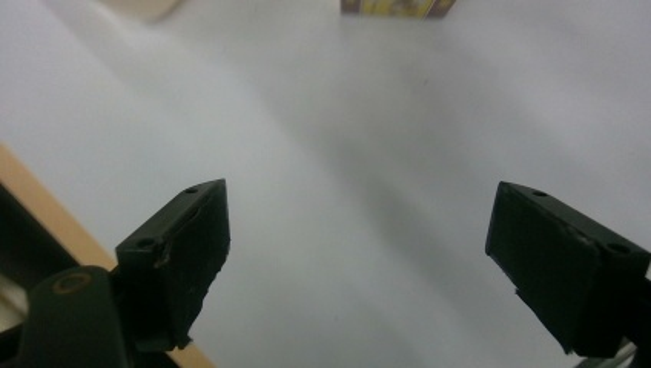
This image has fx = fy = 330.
The camera sees point [416, 25] at a depth of 18.8 cm.
The z-distance from the camera to point [186, 215] is 7.5 cm.
Taking depth into account, point [628, 26] and point [163, 163] are 27.5 cm apart.
The straight-line distance between point [186, 215] and point [304, 48] is 14.6 cm.
The estimated depth of point [628, 26] from the camera is 18.2 cm.
